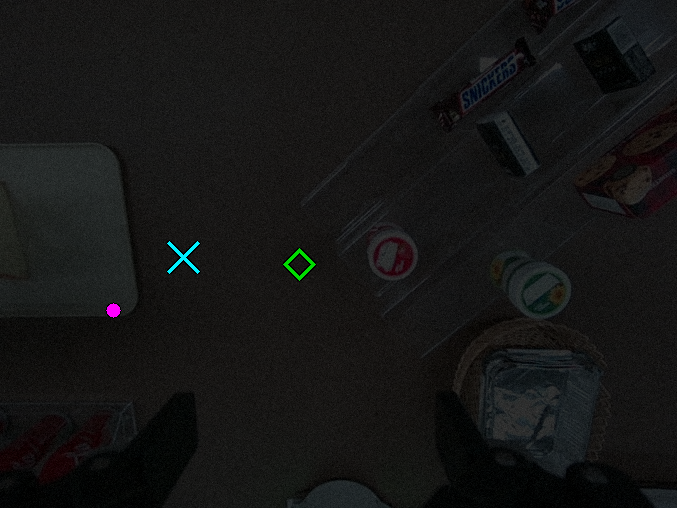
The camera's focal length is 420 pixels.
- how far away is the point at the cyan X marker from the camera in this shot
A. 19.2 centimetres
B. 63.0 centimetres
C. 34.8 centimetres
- B.
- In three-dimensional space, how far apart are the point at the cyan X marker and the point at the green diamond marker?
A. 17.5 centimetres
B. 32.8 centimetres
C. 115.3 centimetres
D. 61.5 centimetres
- A.
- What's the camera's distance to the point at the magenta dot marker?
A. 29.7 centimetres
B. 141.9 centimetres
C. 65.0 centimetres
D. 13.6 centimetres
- C.
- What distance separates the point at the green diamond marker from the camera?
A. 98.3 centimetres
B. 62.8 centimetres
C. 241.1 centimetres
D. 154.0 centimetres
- B.
